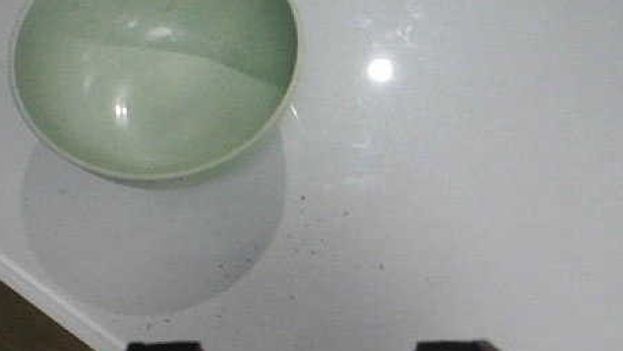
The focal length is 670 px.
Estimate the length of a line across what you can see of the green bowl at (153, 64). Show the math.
True size ~ 12.9 cm
Edges: (11, 55), (298, 55)
Apparent size = 298 - 11 = 287 px
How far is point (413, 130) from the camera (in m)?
0.364
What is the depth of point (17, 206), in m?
0.349
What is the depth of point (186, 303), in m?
0.332
